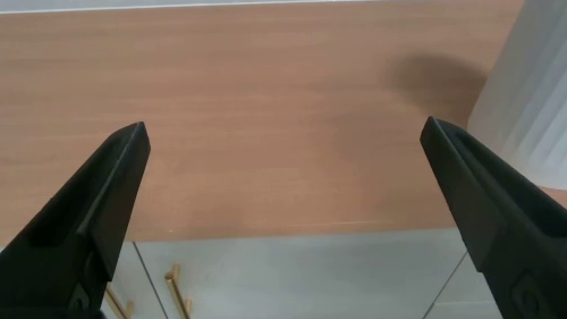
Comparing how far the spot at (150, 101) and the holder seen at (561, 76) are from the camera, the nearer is the holder seen at (561, 76).
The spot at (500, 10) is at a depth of 29 inches.
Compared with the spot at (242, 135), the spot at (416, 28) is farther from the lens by 9 inches.
